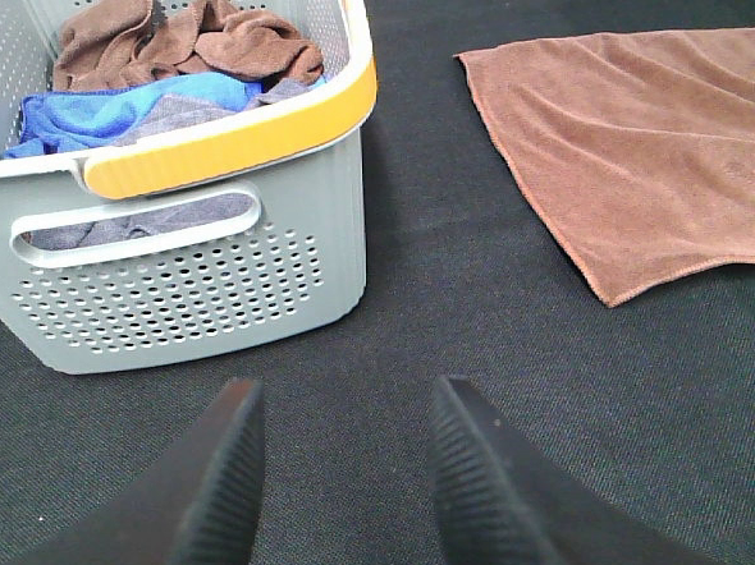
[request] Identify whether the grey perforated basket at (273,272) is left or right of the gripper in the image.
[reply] Left.
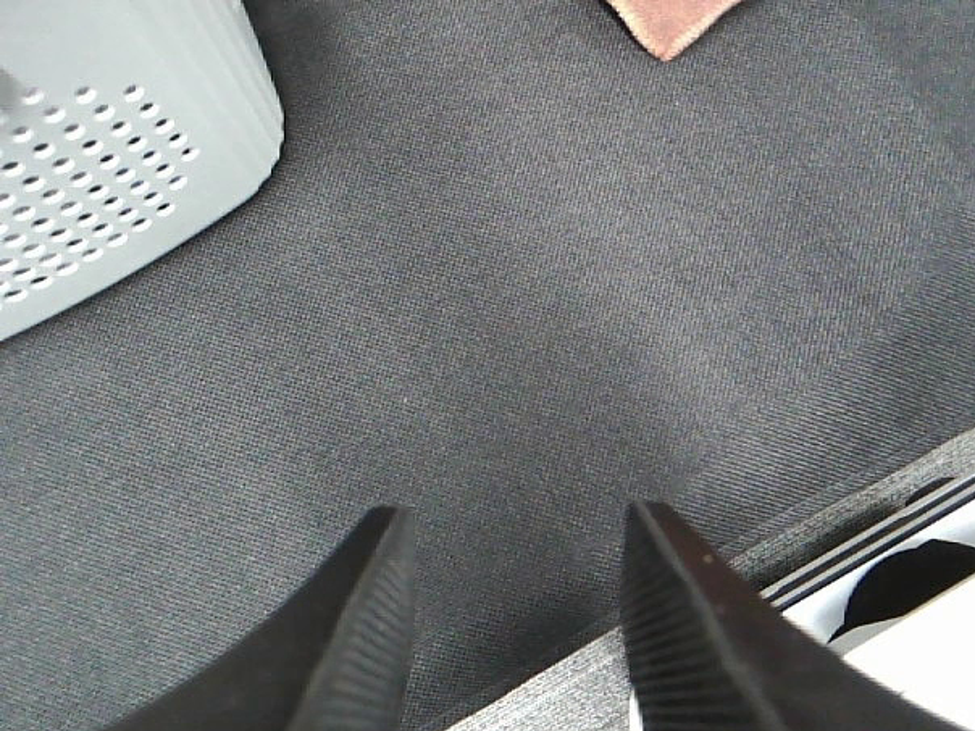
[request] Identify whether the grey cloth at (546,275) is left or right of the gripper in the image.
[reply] Right.
